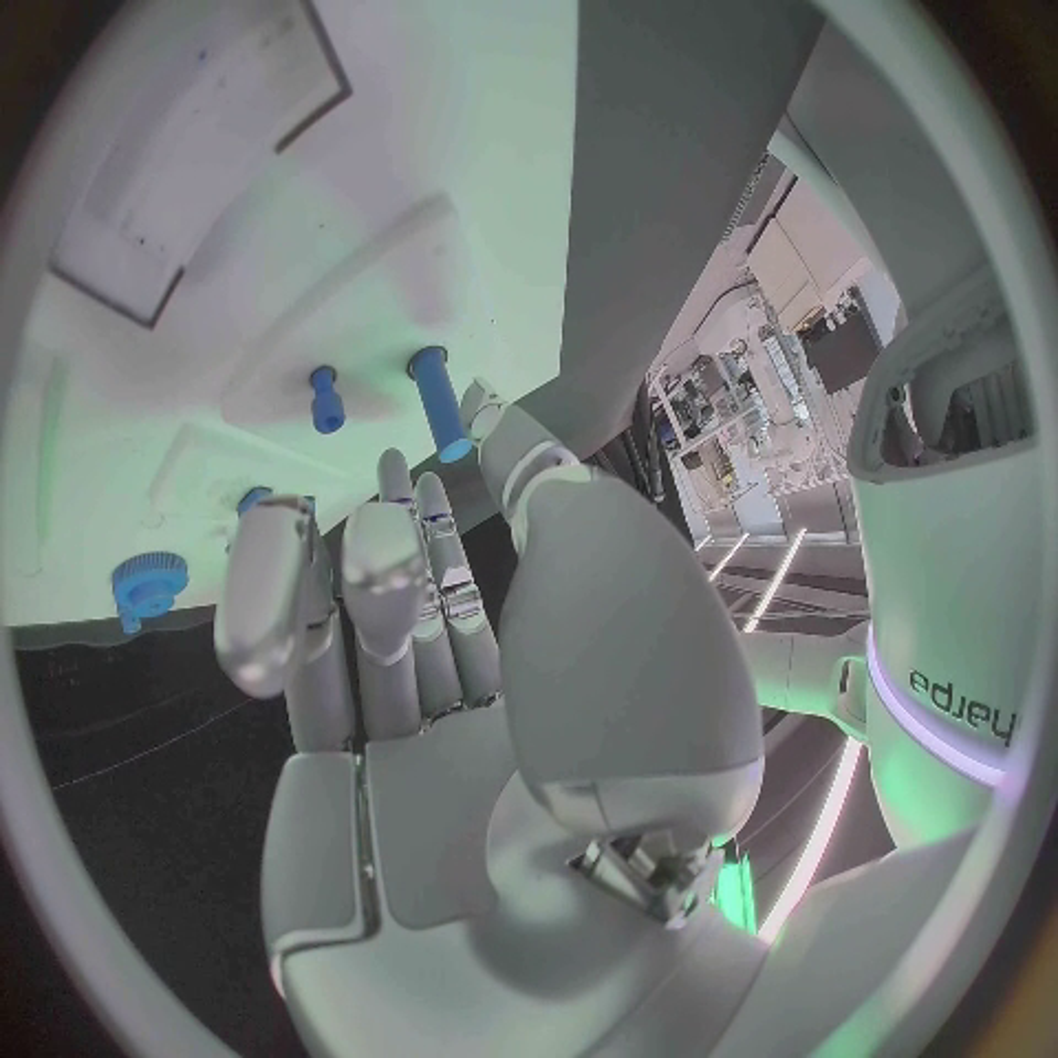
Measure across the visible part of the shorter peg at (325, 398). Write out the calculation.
Physical size: about 2.4 cm
Endpoints: (320, 367), (331, 433)
Apparent size = sqrt((331 - 320)^2 + (433 - 367)^2) = 67 px
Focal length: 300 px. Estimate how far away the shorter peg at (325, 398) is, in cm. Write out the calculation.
Depth = focal length * physical size / apparent size = 300 * 2.4 / 67 = 10.7 cm
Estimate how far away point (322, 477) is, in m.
0.17
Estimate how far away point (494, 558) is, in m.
0.68
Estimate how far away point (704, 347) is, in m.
2.09
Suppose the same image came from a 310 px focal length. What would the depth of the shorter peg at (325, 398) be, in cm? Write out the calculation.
Depth = focal length * physical size / apparent size = 310 * 2.4 / 67 = 11.1 cm
